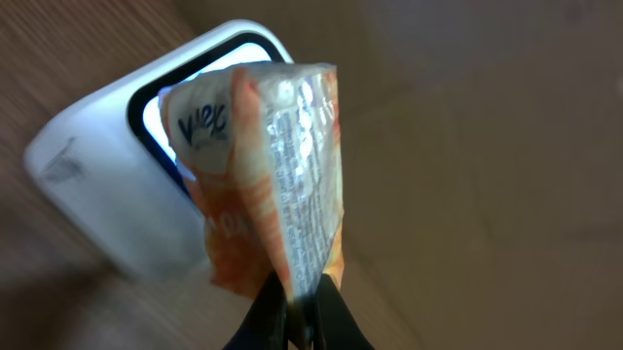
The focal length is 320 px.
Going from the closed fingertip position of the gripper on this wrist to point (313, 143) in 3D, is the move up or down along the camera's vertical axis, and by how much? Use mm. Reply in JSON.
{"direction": "up", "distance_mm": 43}

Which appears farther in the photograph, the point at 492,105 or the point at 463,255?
the point at 463,255

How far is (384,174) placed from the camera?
27.0 cm

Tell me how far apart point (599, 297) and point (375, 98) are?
0.23 m

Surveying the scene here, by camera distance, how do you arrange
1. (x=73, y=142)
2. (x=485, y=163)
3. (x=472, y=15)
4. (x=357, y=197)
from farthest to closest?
(x=357, y=197) > (x=485, y=163) > (x=472, y=15) > (x=73, y=142)

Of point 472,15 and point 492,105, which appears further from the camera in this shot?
point 492,105

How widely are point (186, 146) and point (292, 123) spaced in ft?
0.10

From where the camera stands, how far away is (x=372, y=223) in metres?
0.31

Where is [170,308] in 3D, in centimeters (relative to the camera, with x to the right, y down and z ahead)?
(-7.9, 7.8, 18.0)

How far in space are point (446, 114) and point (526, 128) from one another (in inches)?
1.90

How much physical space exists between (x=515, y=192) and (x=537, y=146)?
0.130 feet

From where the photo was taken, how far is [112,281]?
164mm

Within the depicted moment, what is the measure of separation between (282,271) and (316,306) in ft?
0.04

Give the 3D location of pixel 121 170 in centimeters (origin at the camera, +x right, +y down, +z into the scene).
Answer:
(-8.0, -0.1, 13.5)

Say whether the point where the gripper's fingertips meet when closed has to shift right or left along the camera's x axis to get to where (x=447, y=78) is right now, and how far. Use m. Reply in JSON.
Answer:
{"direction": "right", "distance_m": 0.089}

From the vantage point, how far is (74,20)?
0.18 m

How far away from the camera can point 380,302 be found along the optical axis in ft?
1.04

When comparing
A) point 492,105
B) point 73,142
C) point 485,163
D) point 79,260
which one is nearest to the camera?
point 73,142

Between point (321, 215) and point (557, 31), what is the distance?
0.563ft

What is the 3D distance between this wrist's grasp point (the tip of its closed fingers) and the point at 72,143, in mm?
119

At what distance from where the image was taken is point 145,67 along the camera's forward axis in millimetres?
137

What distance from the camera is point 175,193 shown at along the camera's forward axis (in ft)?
0.45

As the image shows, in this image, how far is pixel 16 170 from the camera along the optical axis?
14.9 centimetres

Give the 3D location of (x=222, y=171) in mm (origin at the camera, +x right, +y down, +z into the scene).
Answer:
(-22, 0, 79)

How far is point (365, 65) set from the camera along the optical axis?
0.729 ft

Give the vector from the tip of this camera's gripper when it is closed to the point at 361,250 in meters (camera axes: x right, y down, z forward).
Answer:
(0.053, 0.042, 0.221)

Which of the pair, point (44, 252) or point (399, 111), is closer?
point (44, 252)
